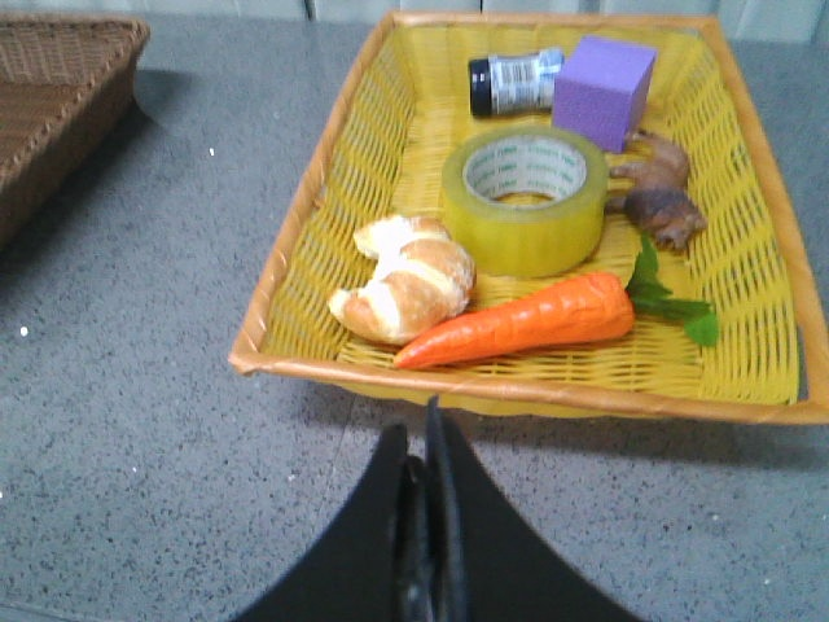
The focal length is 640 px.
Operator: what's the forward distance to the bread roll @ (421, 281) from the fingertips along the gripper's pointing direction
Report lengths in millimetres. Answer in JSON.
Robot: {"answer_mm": 248}
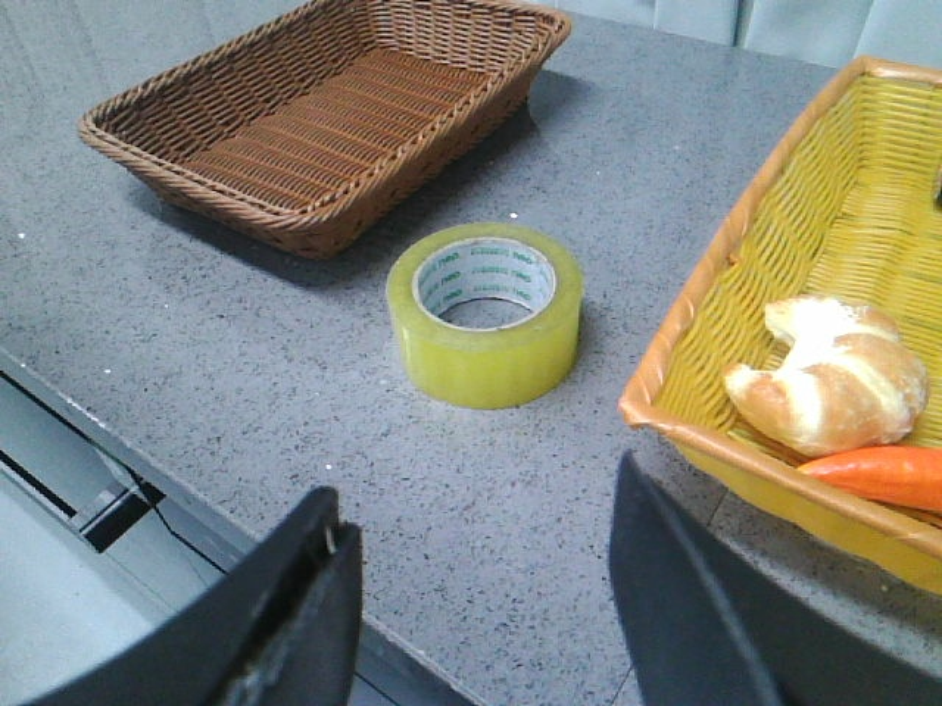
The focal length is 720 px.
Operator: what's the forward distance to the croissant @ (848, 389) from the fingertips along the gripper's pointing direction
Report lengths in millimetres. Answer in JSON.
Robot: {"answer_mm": 202}
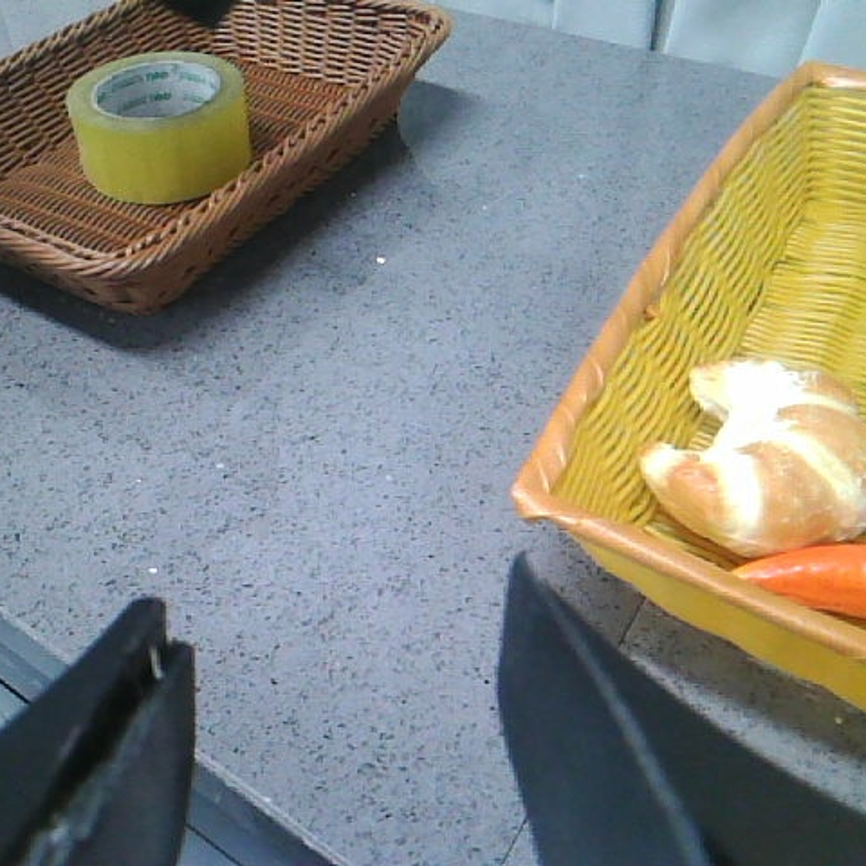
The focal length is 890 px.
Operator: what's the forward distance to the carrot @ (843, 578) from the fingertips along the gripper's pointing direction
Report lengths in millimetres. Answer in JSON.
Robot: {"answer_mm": 177}
